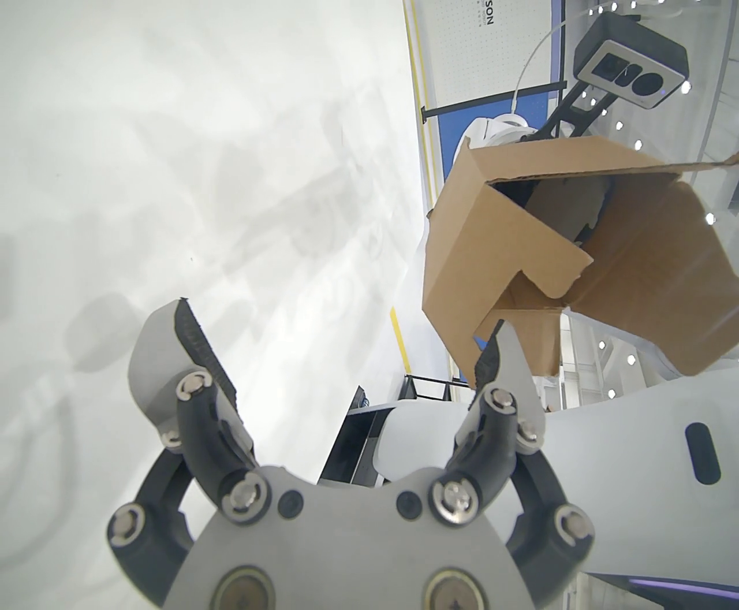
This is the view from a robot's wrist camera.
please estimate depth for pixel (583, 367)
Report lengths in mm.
Approximately 4374 millimeters.
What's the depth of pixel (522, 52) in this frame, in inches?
Approximately 78.9 inches.
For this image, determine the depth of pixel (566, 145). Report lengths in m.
Approximately 0.144 meters.
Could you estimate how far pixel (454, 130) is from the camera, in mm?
Approximately 2580 millimeters.
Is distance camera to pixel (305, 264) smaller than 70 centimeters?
Yes.
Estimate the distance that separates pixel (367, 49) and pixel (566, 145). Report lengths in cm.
Approximately 34.2 centimeters.
